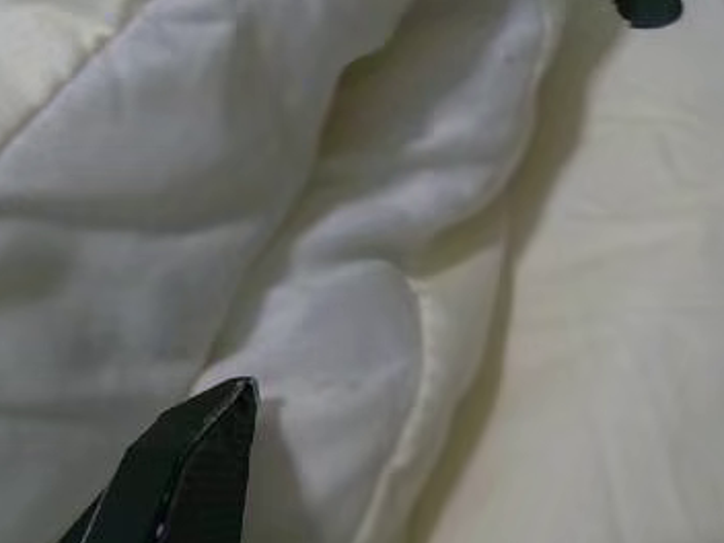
the depth at pixel x=655, y=305? Measure in metres. Answer: 0.170
the depth at pixel x=422, y=428? Measure in metres. Answer: 0.140
the depth at pixel x=344, y=356? Measure in metres. Answer: 0.139
the depth at pixel x=219, y=504? Measure in metres. Answer: 0.093
